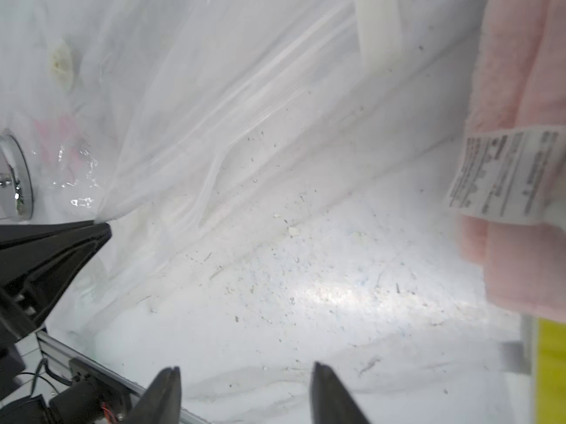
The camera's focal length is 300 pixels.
[request] fingers -> the folded pink towel at (549, 87): lateral, vertical, depth in millimeters?
[reply] 94 mm to the right / 80 mm up / 39 mm forward
